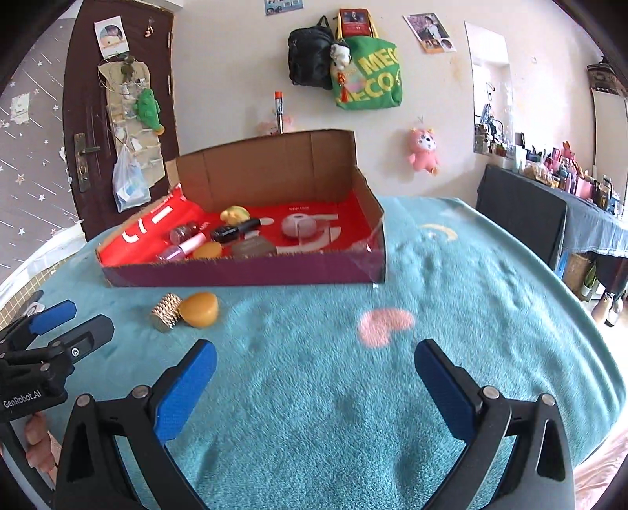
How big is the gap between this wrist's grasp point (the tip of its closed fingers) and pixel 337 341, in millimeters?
47

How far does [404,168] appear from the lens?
1.13 m

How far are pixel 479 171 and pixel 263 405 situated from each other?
4.914 feet

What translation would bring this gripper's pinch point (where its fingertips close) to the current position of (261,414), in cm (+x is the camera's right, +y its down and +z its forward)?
(-3.3, 4.9, -0.5)

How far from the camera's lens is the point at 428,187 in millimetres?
1166

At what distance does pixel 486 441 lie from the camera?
40mm

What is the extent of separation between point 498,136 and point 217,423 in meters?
1.62

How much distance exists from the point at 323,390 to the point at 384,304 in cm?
9.5

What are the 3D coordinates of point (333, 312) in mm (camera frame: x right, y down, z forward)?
(16, 33, 198)

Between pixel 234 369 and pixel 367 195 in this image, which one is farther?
pixel 367 195

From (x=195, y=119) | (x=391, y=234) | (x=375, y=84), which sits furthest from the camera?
(x=195, y=119)

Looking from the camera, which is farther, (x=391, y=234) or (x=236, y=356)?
(x=391, y=234)

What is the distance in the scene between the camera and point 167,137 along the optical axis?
3.410 feet

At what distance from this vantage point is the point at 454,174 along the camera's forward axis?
1097 mm

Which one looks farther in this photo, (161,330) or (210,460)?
(161,330)

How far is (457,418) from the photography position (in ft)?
0.20

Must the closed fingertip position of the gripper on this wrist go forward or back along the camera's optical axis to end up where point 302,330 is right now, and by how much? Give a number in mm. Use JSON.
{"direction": "forward", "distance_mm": 54}

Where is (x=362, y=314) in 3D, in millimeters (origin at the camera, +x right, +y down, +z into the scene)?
(40, 35, 194)

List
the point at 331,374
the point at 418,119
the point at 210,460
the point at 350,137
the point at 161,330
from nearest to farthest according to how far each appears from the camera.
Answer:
1. the point at 210,460
2. the point at 331,374
3. the point at 161,330
4. the point at 350,137
5. the point at 418,119

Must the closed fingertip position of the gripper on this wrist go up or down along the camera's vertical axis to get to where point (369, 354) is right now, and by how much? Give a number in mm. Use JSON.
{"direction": "down", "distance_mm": 20}

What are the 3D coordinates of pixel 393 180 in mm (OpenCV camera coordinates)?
(425, -493, 1178)

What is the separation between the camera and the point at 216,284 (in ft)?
0.78

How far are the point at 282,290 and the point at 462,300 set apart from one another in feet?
0.56

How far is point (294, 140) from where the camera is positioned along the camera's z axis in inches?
14.75

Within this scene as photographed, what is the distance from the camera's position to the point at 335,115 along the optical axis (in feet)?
3.36

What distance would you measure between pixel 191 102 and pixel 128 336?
1462mm

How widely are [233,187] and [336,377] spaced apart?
0.40 meters
